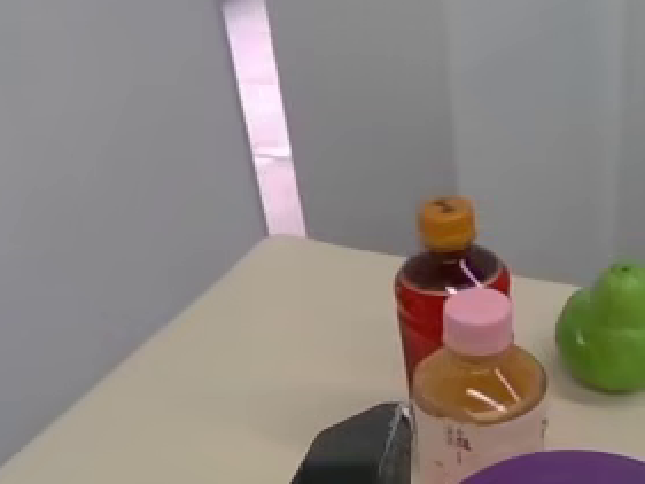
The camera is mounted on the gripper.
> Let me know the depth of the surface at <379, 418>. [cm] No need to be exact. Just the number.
9
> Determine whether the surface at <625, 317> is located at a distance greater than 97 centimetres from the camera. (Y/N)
N
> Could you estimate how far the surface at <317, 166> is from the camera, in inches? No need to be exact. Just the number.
38
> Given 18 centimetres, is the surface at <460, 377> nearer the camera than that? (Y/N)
N
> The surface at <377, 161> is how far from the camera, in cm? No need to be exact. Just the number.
91
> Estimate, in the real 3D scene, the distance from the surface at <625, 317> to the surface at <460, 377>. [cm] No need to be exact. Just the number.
16
